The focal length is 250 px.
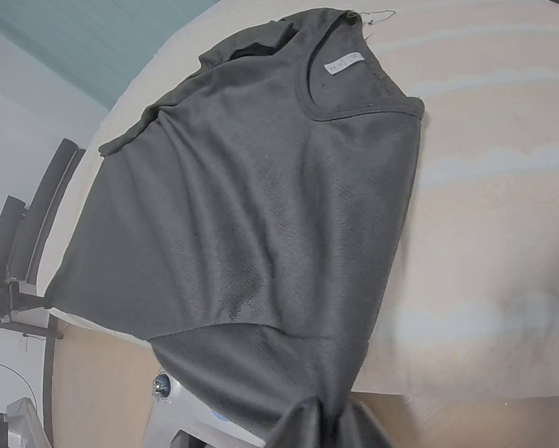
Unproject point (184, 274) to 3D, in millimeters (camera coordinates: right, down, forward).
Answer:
(-72, 35, 180)

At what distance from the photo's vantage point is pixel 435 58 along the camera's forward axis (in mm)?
152

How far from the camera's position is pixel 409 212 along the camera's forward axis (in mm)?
110

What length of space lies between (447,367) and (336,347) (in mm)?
52

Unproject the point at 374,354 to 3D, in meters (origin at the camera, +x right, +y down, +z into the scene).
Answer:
(0.043, 0.059, 0.097)

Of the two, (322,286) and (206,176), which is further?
(206,176)

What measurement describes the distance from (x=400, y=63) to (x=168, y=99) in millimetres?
308

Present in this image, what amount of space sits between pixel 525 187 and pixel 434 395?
113 mm

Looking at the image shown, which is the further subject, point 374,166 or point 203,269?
point 203,269

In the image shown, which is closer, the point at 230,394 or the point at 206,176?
the point at 230,394

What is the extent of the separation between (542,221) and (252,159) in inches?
7.28

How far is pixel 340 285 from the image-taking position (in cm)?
10.8

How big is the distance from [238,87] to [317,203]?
0.192 meters

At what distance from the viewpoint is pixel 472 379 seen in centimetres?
7.3

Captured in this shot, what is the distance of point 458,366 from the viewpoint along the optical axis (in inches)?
3.02

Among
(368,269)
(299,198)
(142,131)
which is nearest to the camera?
(368,269)

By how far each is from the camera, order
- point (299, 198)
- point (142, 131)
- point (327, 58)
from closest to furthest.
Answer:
point (299, 198)
point (327, 58)
point (142, 131)

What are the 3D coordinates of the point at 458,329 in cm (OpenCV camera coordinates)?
(7.5, 4.2, 7.9)

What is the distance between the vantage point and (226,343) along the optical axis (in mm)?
139

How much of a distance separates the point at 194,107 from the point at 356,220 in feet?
0.853

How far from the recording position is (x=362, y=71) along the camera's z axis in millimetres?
180

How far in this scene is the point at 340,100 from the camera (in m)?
0.171

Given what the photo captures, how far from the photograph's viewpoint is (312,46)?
0.729ft
